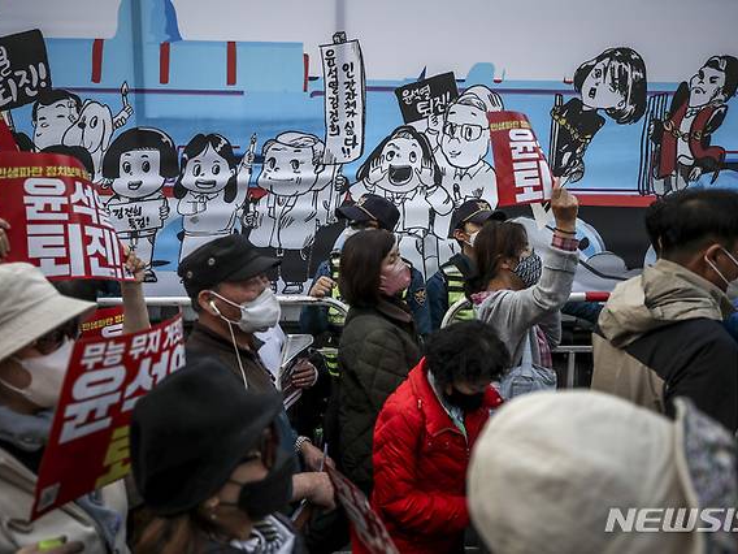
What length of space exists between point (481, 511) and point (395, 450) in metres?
1.44

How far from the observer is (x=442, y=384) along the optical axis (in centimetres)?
264

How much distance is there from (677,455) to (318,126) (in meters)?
3.86

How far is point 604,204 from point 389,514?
3058 mm

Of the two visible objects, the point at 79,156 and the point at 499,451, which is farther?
the point at 79,156

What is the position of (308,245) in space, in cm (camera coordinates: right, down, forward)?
(-42, -22, 472)

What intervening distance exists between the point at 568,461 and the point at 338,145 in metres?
3.81

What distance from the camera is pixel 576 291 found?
4.83m

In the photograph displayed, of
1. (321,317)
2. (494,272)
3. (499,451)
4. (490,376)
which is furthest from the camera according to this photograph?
(321,317)

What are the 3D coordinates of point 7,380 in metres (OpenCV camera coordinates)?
(-1.00, 0.28, 1.87)

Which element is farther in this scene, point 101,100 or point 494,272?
point 101,100

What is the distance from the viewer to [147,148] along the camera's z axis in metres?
4.55

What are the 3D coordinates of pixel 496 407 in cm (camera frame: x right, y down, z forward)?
(53, 54, 285)

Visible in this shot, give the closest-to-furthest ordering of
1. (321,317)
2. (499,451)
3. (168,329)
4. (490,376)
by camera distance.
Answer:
(499,451) < (168,329) < (490,376) < (321,317)

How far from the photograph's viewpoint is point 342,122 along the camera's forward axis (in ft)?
15.2

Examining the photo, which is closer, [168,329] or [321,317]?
[168,329]

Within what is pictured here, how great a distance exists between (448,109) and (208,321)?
266 cm

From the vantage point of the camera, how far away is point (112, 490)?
216cm

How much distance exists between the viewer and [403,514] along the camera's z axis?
103 inches

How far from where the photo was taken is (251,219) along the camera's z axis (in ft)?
15.3

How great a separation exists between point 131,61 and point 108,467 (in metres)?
3.36

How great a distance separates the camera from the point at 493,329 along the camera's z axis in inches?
108

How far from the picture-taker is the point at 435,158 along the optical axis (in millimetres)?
4768
